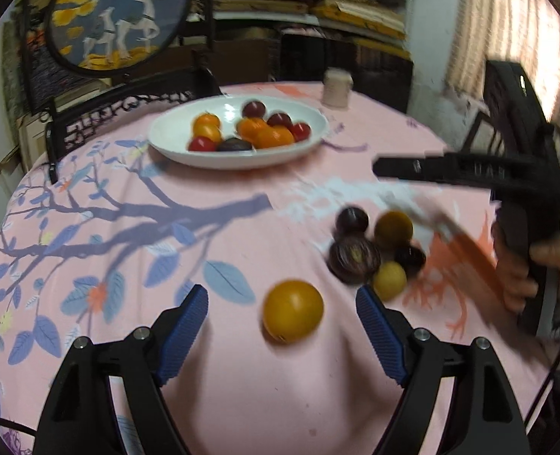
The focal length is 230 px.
How far away from the viewer does point 158,297 sit? Roughly is fine. Tell me briefly.

Depth: 143 mm.

Does point 152,161 or point 200,349 sit farther from the camera? Tell me briefly.

Point 152,161 is deeper.

What distance separates point 158,297 from point 257,261? Roughly is fine. Tell me briefly.

roughly 79 mm

